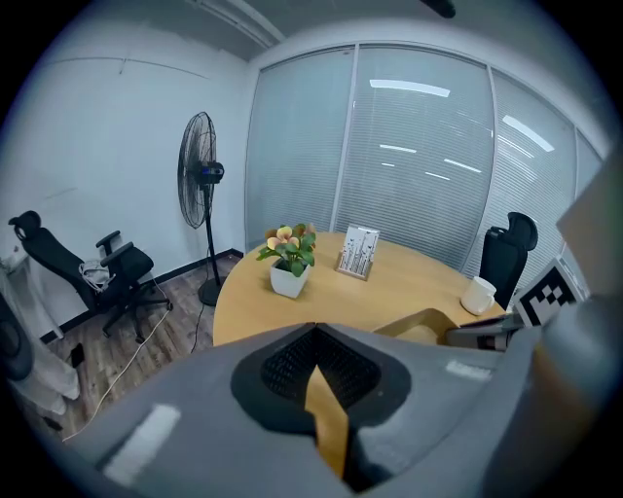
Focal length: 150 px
For this image, determine the depth of the container at column 428, row 326. Use millimeters. Roughly is fine.
Answer: 207 millimeters
Please identify which of the surface at column 245, row 179 and the surface at column 401, row 184 is nearest the camera.
Answer: the surface at column 401, row 184
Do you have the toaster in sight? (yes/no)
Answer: no
Does the surface at column 287, row 203 sit beyond the 3000 millimeters mark from the camera? (yes/no)
Answer: no
